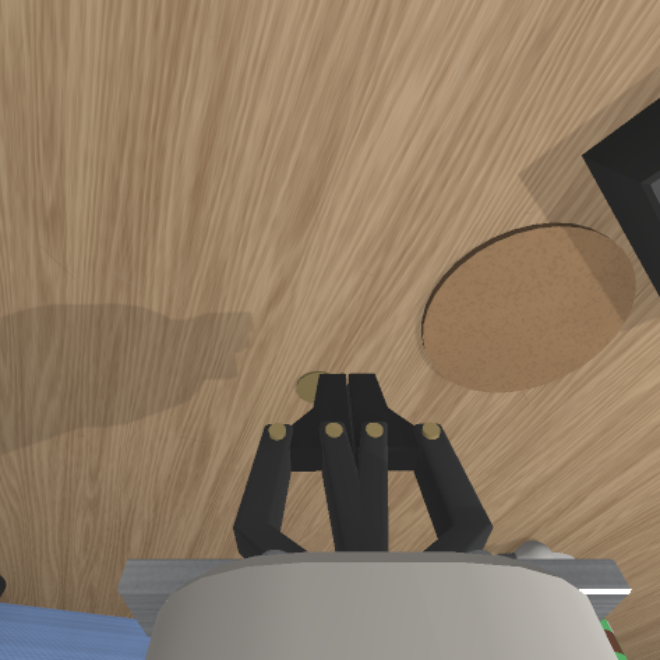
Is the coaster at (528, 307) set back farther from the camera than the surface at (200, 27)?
yep
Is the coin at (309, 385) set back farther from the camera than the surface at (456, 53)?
yep
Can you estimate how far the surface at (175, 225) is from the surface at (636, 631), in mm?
621 mm
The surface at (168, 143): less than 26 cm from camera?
yep
